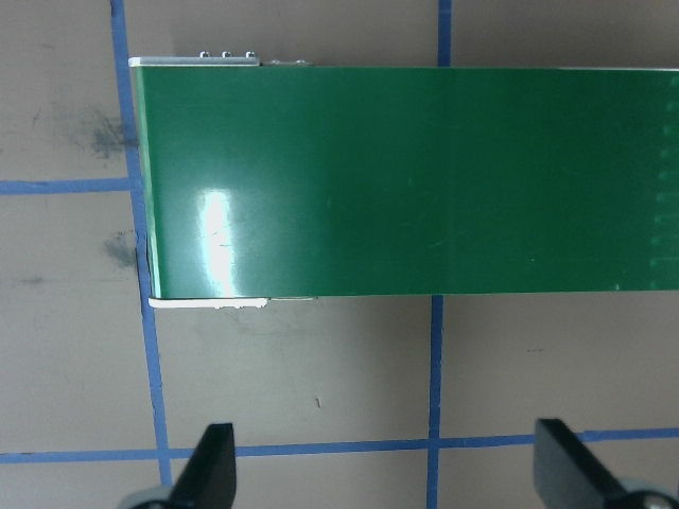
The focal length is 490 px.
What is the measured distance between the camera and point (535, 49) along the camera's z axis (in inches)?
14.93

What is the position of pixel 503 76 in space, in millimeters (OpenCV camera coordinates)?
(102, -113, 317)

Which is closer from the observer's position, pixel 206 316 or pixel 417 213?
pixel 417 213

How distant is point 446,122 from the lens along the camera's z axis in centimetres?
32.2

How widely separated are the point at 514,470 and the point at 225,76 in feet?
1.369

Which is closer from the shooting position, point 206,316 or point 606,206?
point 606,206

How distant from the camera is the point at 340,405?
1.424 ft

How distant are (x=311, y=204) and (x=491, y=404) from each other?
254 millimetres

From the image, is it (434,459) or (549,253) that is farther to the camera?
(434,459)

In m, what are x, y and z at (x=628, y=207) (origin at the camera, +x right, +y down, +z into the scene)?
(0.197, -0.031, 0.340)

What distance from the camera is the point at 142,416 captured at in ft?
1.406

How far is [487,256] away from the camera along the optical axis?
34.1 cm

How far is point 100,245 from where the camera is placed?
1.299 ft

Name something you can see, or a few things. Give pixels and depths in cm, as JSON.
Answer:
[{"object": "belt", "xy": [402, 179], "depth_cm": 32.9}]

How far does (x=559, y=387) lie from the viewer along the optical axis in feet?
1.444

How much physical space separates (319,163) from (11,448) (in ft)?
1.238

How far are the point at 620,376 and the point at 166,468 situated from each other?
0.416 m

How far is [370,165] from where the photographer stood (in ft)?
1.069
